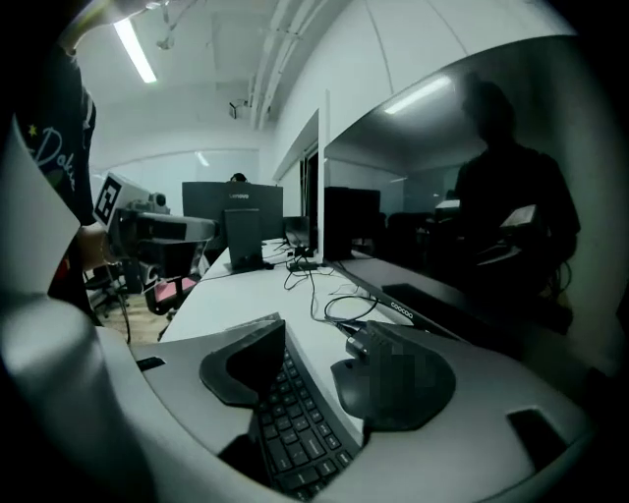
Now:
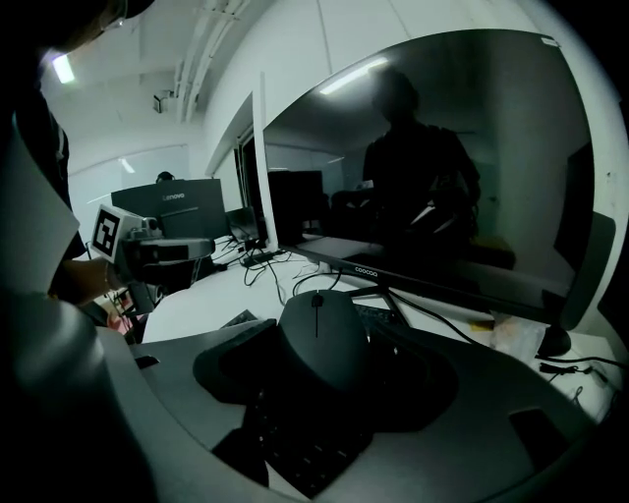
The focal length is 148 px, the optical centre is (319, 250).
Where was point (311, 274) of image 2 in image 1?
[348, 294]
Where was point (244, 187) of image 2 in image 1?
[305, 196]
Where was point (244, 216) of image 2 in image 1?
[299, 223]
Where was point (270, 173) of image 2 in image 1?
[328, 187]
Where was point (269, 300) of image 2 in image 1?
[301, 309]
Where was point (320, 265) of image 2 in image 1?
[359, 288]
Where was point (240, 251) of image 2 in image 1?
[289, 255]
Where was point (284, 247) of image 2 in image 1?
[327, 261]
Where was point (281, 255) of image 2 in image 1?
[325, 268]
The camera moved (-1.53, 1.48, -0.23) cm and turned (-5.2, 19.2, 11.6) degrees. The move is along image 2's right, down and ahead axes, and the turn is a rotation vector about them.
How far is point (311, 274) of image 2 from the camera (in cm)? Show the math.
Same point in image 1: (348, 294)
Lens distortion: small
Without the rotation = (348, 294) rotated by (5.2, -19.2, -11.6) degrees = (305, 278)
Shift in x = 305 − 311 = -6 px, too small to triangulate
Depth by eye ≈ 49.8 cm
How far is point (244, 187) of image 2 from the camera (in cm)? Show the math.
Same point in image 1: (305, 196)
Lens distortion: too large to triangulate
Depth by eye ≈ 145.2 cm
